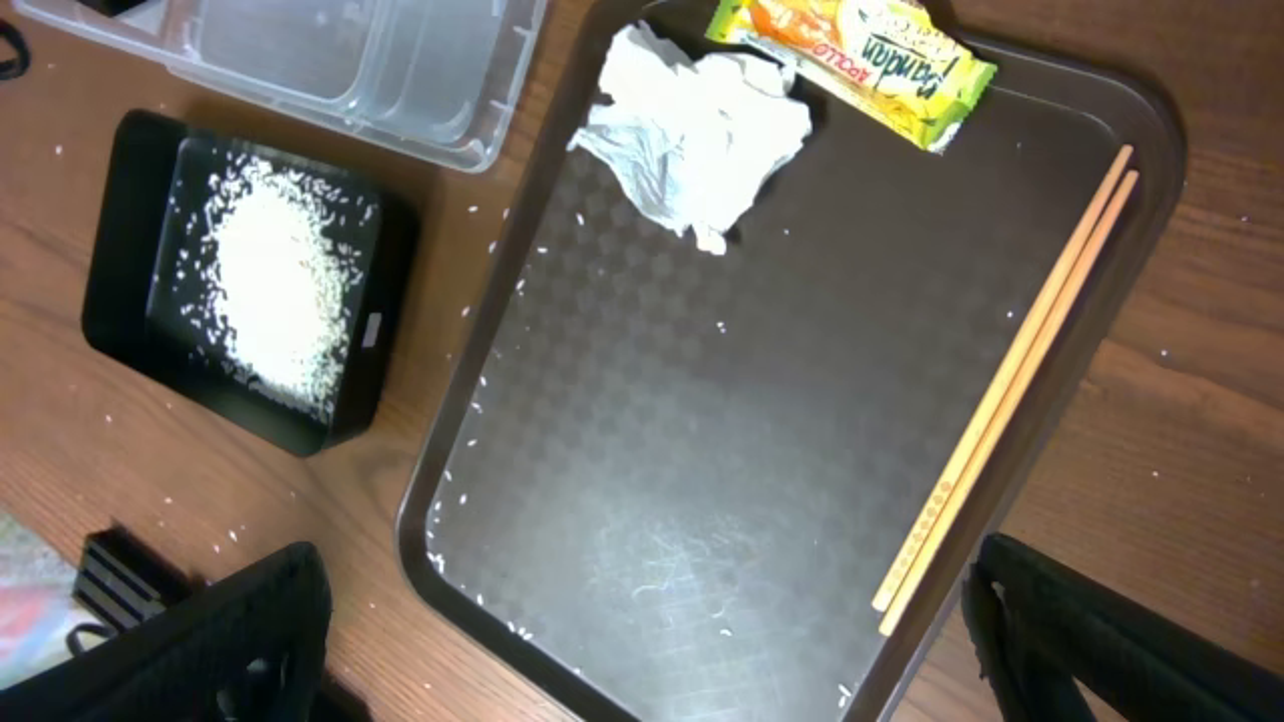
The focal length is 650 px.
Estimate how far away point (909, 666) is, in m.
0.32
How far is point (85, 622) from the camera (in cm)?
56.7
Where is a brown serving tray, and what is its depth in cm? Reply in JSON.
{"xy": [663, 504], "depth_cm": 36.8}
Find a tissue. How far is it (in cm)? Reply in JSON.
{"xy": [703, 127], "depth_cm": 32.7}
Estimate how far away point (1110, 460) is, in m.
0.29
